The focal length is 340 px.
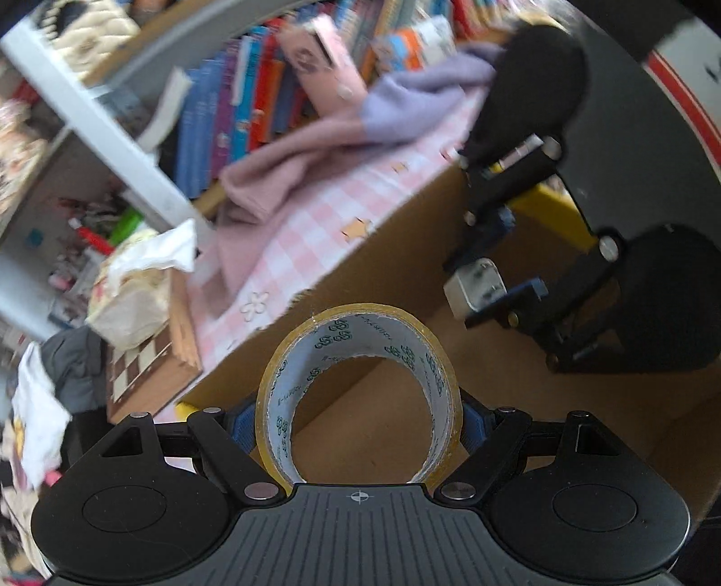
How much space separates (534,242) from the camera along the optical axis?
0.597 feet

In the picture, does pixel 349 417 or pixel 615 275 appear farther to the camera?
pixel 349 417

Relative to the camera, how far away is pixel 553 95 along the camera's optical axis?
0.270 feet

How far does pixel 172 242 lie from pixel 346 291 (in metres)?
0.24

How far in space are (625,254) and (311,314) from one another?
15.9 cm

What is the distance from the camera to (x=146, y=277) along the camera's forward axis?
0.968 ft

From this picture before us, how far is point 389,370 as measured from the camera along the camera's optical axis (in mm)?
260

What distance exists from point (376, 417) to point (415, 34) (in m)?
0.56

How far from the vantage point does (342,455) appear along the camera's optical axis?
0.787ft

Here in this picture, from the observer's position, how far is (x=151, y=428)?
0.258ft

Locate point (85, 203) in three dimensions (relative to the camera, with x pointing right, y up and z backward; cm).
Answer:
(-54.6, 21.3, -46.9)

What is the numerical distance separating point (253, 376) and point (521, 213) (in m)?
0.19

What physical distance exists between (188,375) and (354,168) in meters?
0.33

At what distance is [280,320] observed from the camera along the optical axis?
0.601ft

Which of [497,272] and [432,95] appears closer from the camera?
[497,272]

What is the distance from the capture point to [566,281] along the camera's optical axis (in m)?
0.10

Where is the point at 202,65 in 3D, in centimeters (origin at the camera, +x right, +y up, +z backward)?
(-24.0, 37.1, -36.2)

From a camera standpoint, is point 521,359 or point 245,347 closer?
point 245,347

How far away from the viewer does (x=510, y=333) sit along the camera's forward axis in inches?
9.28

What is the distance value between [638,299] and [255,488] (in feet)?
0.37

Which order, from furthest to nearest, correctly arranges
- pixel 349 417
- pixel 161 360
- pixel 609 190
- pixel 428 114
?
pixel 428 114
pixel 161 360
pixel 349 417
pixel 609 190

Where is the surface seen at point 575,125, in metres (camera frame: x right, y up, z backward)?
(0.069, 0.061, -0.080)

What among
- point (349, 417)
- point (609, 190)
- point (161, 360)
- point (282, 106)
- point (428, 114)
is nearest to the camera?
point (609, 190)
